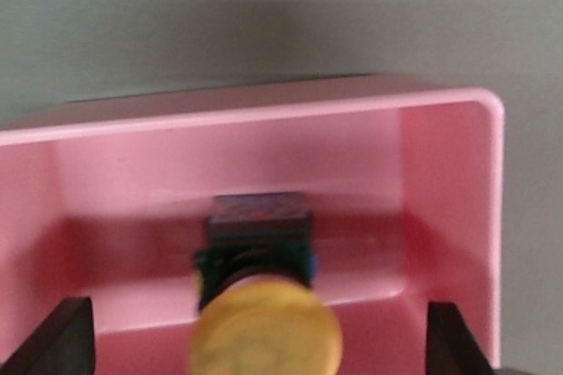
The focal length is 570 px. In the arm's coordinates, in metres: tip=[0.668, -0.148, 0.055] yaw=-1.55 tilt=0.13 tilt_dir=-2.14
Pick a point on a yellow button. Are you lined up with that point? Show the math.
Yellow button: at (266, 349)
Going straight down, the gripper lands at: (265, 315)
Error right in the image ≈ -0.001 m
Error up in the image ≈ 0.007 m, ignoring height (the point only appears below the landing spot because of the viewpoint)
Image right, in the arm's axes = (cos(yaw), sin(yaw)) = (cos(-1.55), sin(-1.55)) = (0.021, -1.000)
Image up, in the arm's axes = (-sin(yaw), cos(yaw)) = (1.000, 0.021)
Move = error right × image right + error up × image up = -0.001 × (0.021, -1.000) + 0.007 × (1.000, 0.021) = (0.007, 0.001) m
New position = tip + move = (0.668, -0.148) + (0.007, 0.001) = (0.675, -0.147) m
Distance to move = √(0.007² + 0.001²) = 0.007 m
Lined up (within 0.02 m)? 0.007 < 0.02, so yes
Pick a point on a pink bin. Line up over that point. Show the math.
Pink bin: at (213, 109)
Going straight down, the gripper lands at: (265, 315)
Error right in the image ≈ -0.012 m
Error up in the image ≈ 0.060 m
Image right, in the arm's axes = (cos(yaw), sin(yaw)) = (cos(-1.55), sin(-1.55)) = (0.021, -1.000)
Image up, in the arm's axes = (-sin(yaw), cos(yaw)) = (1.000, 0.021)
Move = error right × image right + error up × image up = -0.012 × (0.021, -1.000) + 0.060 × (1.000, 0.021) = (0.060, 0.013) m
New position = tip + move = (0.668, -0.148) + (0.060, 0.013) = (0.728, -0.135) m
Distance to move = √(0.060² + 0.013²) = 0.061 m
Already lined up (within 0.02 m)? 0.061 ≥ 0.02, so no
